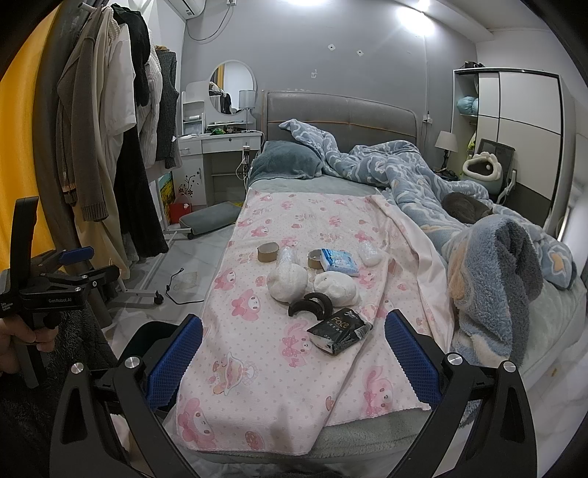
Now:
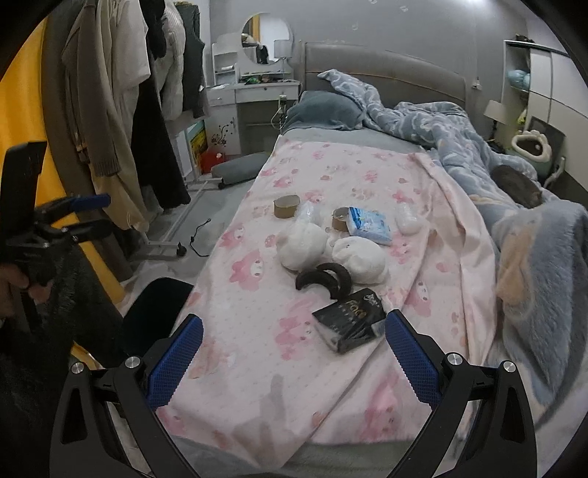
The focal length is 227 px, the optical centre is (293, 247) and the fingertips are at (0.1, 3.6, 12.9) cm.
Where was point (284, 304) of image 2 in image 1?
[282, 327]
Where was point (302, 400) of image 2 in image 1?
[315, 391]
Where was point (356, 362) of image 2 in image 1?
[348, 358]
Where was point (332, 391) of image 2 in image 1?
[336, 380]
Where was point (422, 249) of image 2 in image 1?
[384, 275]
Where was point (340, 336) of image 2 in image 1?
[332, 341]
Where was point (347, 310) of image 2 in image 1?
[333, 324]
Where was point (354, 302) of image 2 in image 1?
[337, 318]
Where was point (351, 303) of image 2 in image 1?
[336, 319]
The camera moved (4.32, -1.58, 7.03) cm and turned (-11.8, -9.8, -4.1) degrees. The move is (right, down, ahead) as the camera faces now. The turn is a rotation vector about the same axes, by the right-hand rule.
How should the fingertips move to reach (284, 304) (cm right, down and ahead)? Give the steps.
Same point in image 1: (282, 327)
Lens distortion: small
With the camera's turn undone = (282, 327) rotated by (11.8, 9.8, 4.1) degrees = (317, 278)
Shift in x = 317 − 284 = 33 px
Pixels from centre = 317 − 293 = 24 px
Depth = (focal length × move right − pixels from centre × move ahead) ÷ shift = (227 × 4.32 − 24 × 7.03) ÷ 33 = (980.64 − 168.72) ÷ 33 = 811.92 ÷ 33 = 24.6 cm
Right of the camera = (x − centre x) × depth ÷ focal length = (284 − 293) × 24.6 ÷ 227 = -1.0 cm
Down from the camera = (y − centre y) × depth ÷ focal length = (304 − 247) × 24.6 ÷ 227 = 6.2 cm
From the fingertips = (right, down, depth) − fingertips = (-1.0, 6.2, 24.6) − (0.1, 3.6, 12.9) = (-1.1, 2.6, 11.7) cm
Would closing now pinch that exact spot? no
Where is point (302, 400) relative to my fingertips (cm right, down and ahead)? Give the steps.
Same point in image 1: (315, 391)
Lens distortion: large, but it mostly cancels out here
With the camera's turn undone = (315, 391) rotated by (11.8, 9.8, 4.1) degrees = (343, 337)
Shift in y = 337 − 400 = -63 px
Pixels from centre = 337 − 247 = 90 px
Depth = (focal length × move down − pixels from centre × move ahead) ÷ shift = (227 × (-1.58) − 90 × 7.03) ÷ (-63) = (-358.66 − 632.7) ÷ (-63) = -991.36 ÷ (-63) = 15.7 cm
Right of the camera ≈ 0.8 cm
Down from the camera ≈ 12.7 cm
From the fingertips = (right, down, depth) − fingertips = (0.8, 12.7, 15.7) − (0.1, 3.6, 12.9) = (0.7, 9.1, 2.8) cm
Would closing now pinch that exact spot? no
